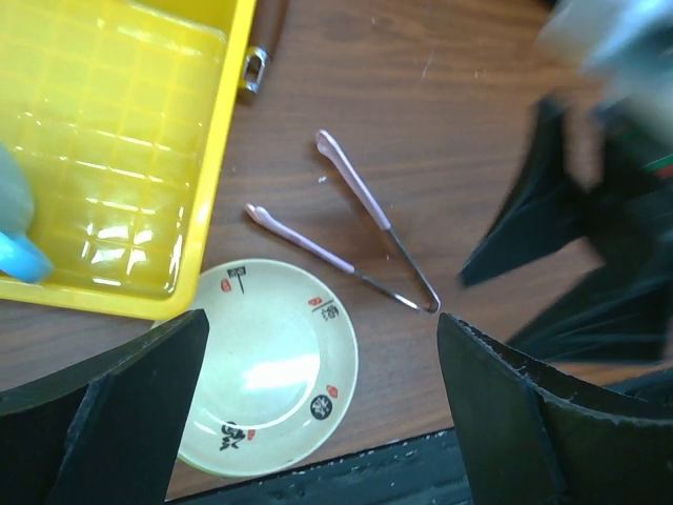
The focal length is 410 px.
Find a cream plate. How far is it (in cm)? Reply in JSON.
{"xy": [268, 363], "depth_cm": 31.0}
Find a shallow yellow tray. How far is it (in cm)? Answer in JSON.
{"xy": [117, 138], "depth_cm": 29.9}
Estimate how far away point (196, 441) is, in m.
0.279
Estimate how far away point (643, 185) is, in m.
0.172
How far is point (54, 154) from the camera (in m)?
0.284
